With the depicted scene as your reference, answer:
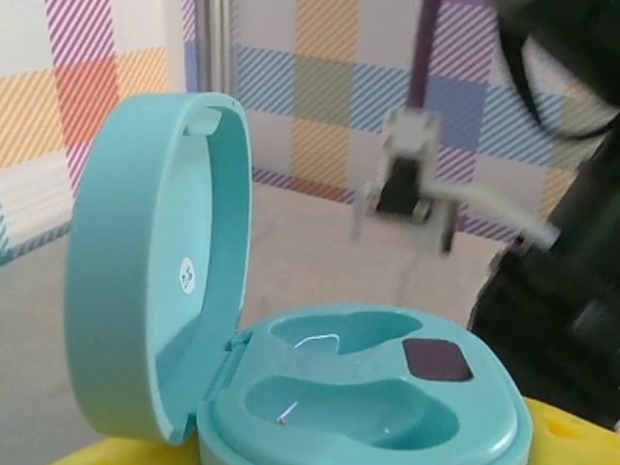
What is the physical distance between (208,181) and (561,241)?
0.160 metres

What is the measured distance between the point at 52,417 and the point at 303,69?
0.549m

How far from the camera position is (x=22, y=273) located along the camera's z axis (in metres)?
0.603

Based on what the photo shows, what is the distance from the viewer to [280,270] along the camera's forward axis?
2.045 ft

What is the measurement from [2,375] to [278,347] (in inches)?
18.00

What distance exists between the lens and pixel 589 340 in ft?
0.605

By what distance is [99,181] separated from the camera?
0.180 feet

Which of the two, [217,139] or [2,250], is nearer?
[217,139]

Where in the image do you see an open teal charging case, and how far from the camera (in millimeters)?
[358, 415], 69 millimeters

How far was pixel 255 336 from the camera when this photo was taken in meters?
0.088

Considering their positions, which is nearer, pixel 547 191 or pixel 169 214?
pixel 169 214

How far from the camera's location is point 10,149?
63.2cm

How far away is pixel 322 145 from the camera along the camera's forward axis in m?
0.858

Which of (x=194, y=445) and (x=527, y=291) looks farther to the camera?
(x=527, y=291)

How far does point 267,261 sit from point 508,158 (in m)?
0.328

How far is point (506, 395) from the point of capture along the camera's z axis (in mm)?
71

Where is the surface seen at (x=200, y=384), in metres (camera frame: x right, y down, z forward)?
(-0.013, 0.019, 0.078)

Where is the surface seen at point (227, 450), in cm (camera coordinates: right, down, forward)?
(-0.8, 2.2, 6.3)
